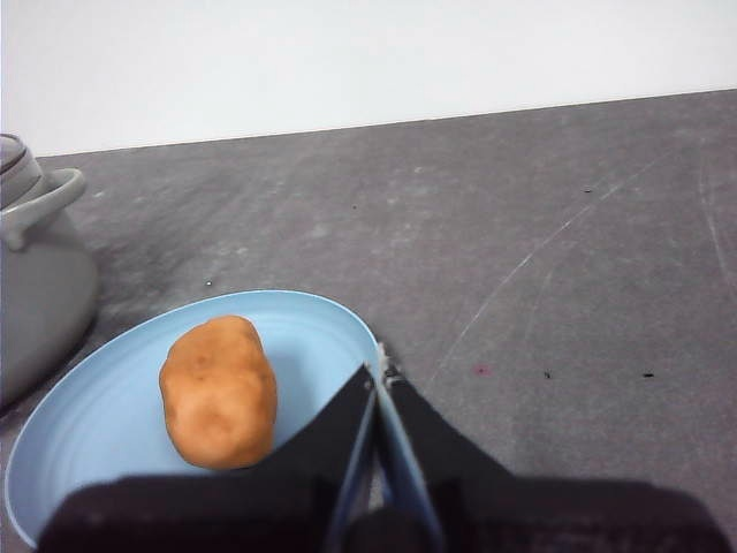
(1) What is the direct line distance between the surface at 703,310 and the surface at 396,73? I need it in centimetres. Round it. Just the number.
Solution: 54
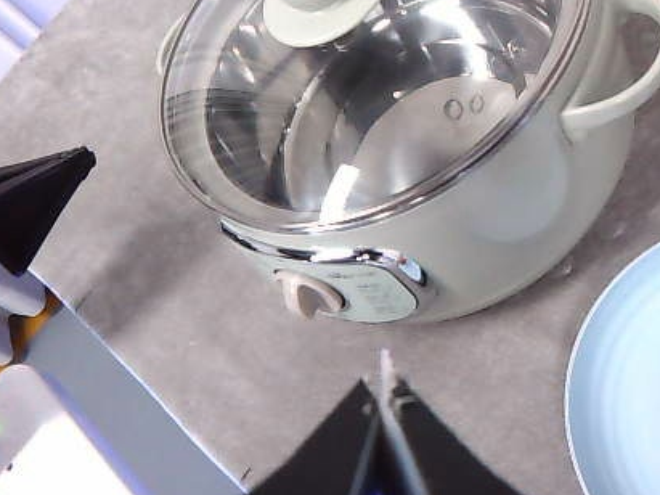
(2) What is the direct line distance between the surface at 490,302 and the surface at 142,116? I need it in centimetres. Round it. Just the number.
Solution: 40
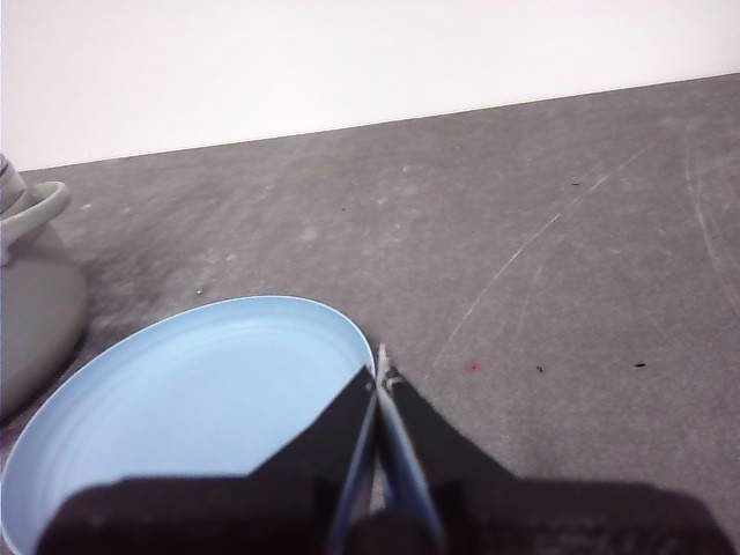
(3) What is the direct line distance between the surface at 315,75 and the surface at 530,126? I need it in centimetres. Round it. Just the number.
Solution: 31
